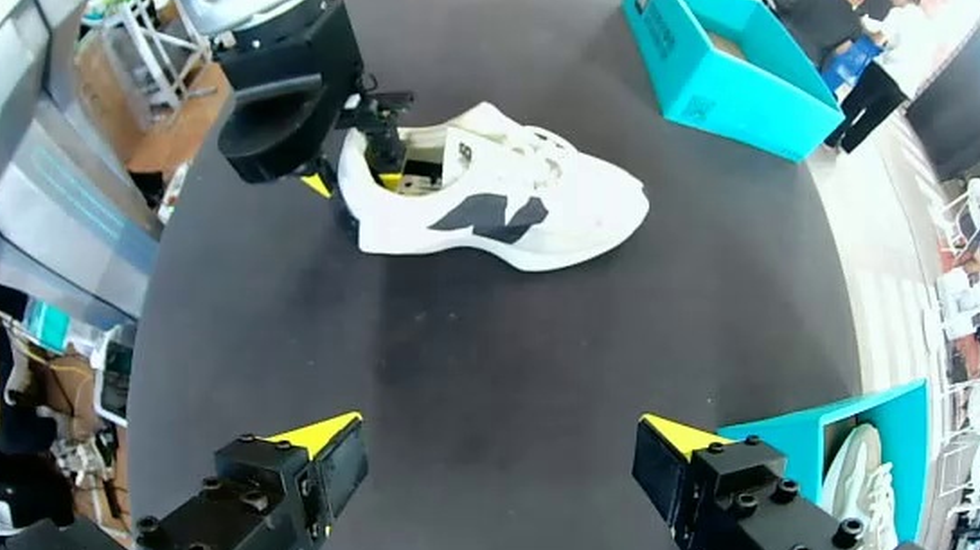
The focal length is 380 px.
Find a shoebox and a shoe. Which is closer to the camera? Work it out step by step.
Shoebox: at (730, 74), depth ≈ 36.4 cm
Shoe: at (495, 184), depth ≈ 28.3 cm
Depths: 28.3 < 36.4
Closer: shoe
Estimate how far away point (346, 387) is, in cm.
30.4
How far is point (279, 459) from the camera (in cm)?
6.7
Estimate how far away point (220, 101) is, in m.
1.326
